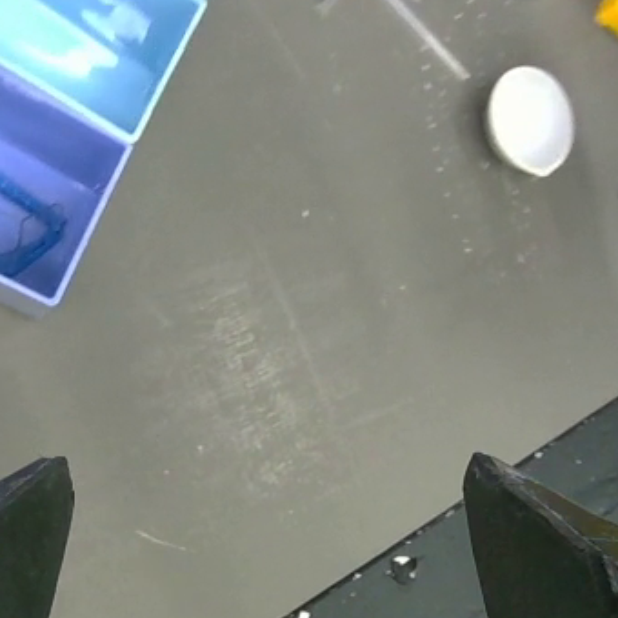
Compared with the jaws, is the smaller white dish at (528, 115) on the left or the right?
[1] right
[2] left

1

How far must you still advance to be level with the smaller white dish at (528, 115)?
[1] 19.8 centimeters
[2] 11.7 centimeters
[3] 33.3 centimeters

3

